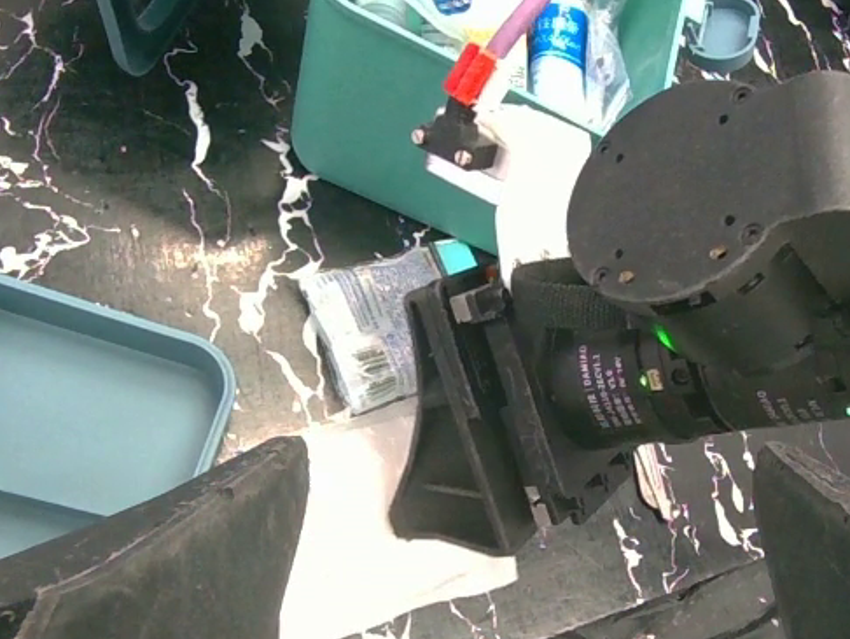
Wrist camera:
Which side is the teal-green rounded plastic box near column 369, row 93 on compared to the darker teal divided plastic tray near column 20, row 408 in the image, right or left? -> right
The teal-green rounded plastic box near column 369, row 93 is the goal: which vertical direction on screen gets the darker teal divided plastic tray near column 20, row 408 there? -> up
